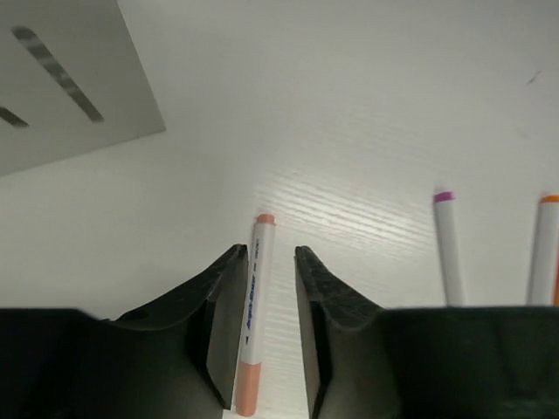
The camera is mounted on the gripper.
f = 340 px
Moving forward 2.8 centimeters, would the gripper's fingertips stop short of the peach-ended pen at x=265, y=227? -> Yes.
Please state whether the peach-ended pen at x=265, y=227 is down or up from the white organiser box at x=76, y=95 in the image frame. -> Down.
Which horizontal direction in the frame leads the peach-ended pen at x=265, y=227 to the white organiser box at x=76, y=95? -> Left.
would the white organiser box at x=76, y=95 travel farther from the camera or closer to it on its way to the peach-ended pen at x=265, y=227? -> Farther.
